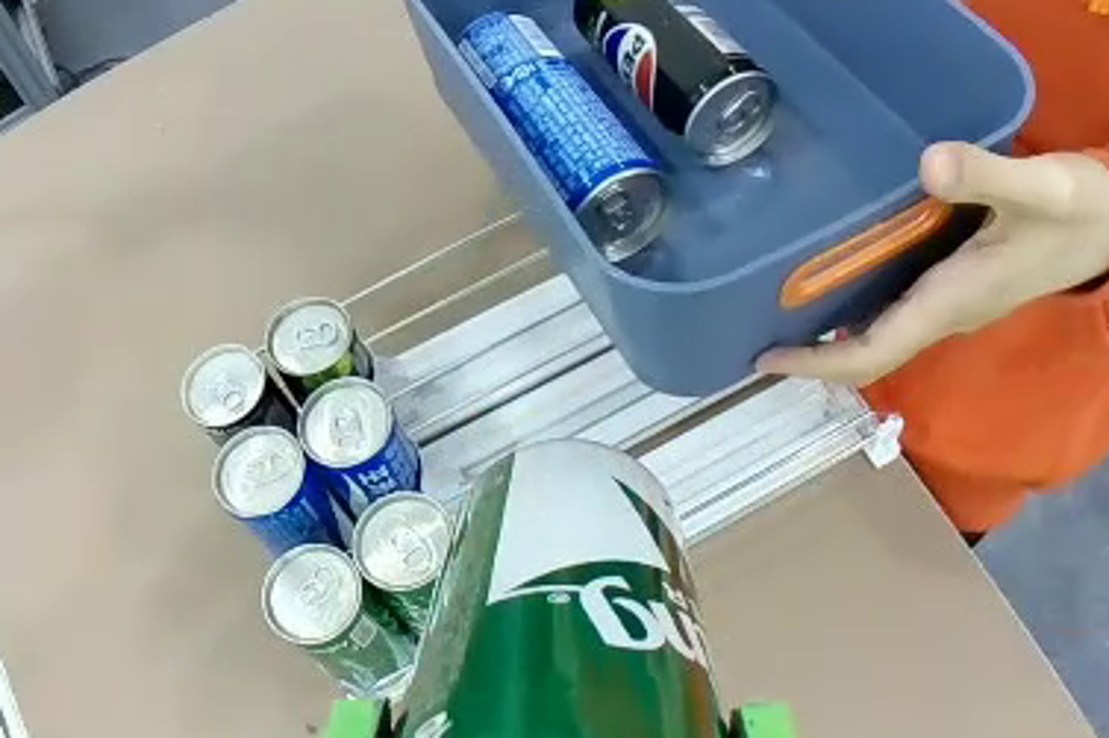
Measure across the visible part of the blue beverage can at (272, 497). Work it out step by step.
True size ≈ 4.7 cm
Endpoints: (240, 518), (315, 471)
Size in the image = √((315 − 240)² + (518 − 471)²) = 89 px
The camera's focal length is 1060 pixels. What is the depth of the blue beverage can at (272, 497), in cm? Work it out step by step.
Distance from the camera = focal length × true size ÷ size in the image = 1060 × 4.7 ÷ 89 = 56.0 cm
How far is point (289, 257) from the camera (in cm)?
76.8
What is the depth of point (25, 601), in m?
0.684
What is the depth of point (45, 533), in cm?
70.3
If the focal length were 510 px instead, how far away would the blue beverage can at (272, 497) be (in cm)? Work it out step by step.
Distance from the camera = focal length × true size ÷ size in the image = 510 × 4.7 ÷ 89 = 26.9 cm
